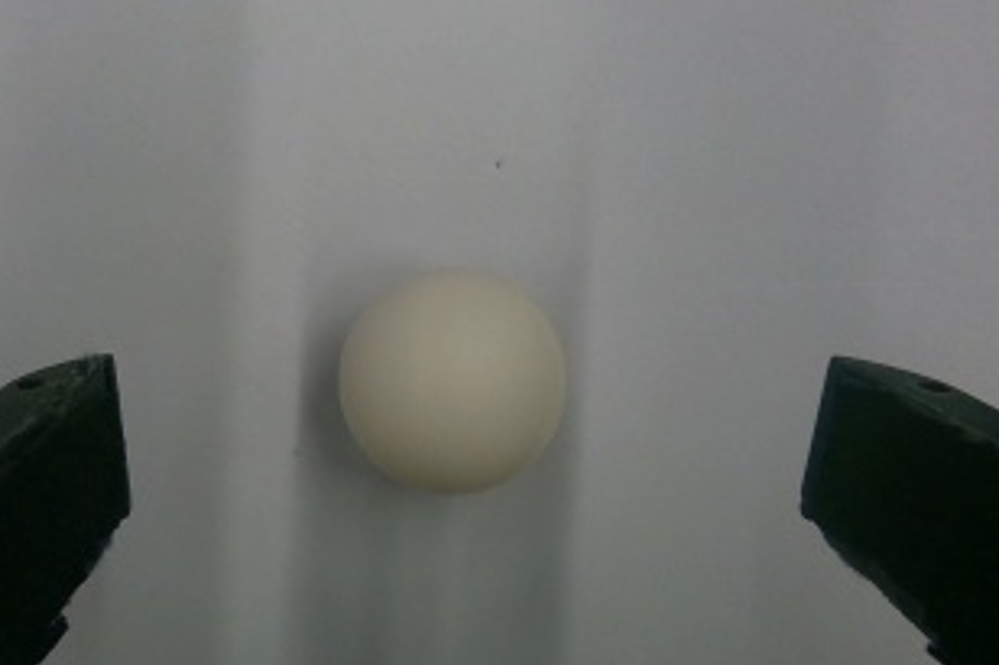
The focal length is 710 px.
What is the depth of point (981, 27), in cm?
14.9
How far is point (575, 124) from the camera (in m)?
0.149
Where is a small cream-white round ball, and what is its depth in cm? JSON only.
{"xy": [452, 377], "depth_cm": 11.4}
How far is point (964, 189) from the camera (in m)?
0.150
